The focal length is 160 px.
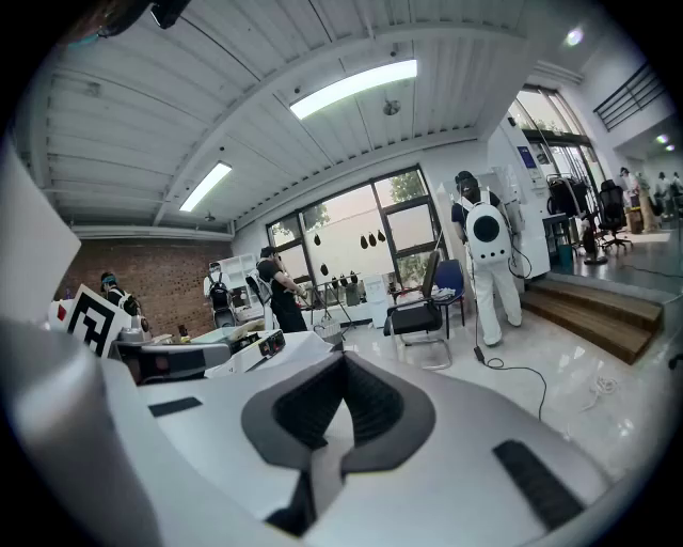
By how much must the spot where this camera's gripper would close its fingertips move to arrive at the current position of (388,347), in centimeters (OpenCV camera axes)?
(54.0, 87.2, 177.6)

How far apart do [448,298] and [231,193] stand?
156.10 inches

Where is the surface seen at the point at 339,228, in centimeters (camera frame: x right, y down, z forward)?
(-13.1, -94.6, 328.7)

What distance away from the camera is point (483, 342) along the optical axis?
4.151ft

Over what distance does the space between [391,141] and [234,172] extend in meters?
2.683

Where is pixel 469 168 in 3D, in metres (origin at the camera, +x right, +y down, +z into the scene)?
(2.151, -1.846, 2.132)

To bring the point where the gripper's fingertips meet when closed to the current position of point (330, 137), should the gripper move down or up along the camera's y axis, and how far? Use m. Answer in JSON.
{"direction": "up", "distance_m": 2.087}

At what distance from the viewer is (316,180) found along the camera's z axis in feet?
9.430

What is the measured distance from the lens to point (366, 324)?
2906 millimetres

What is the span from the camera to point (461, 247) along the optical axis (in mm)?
1938

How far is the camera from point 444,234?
2580mm

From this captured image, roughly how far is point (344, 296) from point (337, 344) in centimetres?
133.9

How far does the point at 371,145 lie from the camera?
92.73 inches

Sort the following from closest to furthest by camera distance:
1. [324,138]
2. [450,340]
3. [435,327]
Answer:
[435,327], [450,340], [324,138]

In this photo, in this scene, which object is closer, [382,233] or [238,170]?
[238,170]

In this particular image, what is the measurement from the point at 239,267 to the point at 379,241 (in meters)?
3.089

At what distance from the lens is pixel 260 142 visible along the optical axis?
1710 millimetres

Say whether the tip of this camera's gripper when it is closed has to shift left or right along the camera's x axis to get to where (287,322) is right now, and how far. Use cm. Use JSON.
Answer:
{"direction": "left", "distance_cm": 69.8}

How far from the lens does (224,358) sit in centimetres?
17.8

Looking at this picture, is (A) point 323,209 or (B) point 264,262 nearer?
(B) point 264,262

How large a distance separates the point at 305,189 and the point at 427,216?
2.411m

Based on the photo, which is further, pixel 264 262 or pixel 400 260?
pixel 400 260

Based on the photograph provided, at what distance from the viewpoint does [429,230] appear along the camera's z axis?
276.0 cm

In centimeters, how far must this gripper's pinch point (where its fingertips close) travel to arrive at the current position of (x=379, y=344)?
216.4

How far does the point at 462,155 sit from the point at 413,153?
35.72 inches

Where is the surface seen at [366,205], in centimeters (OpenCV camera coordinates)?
(40.5, -134.9, 306.0)

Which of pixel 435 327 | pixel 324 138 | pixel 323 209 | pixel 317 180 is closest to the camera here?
pixel 435 327
